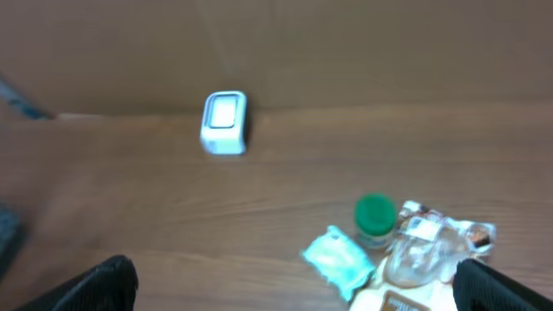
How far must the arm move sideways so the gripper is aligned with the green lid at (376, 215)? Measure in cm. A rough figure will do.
11 cm right
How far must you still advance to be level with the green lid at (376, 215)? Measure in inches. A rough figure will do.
13 in
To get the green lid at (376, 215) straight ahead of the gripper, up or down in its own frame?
down
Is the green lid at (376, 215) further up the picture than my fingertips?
yes
